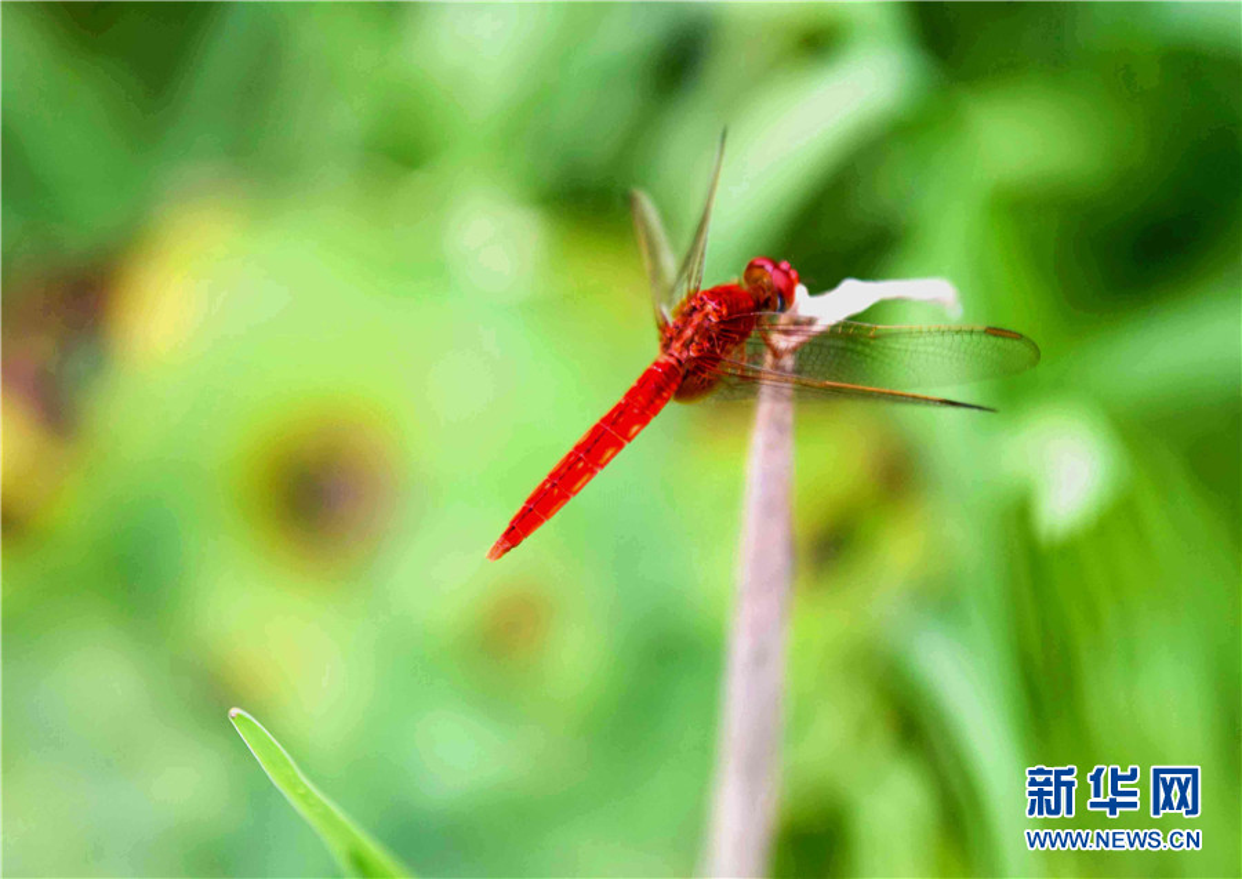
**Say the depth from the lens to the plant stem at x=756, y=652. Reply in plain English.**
The distance between the lens and the plant stem at x=756, y=652 is 3.9 inches.

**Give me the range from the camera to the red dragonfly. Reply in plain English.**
In camera coordinates, the red dragonfly has a depth of 4.6 inches.

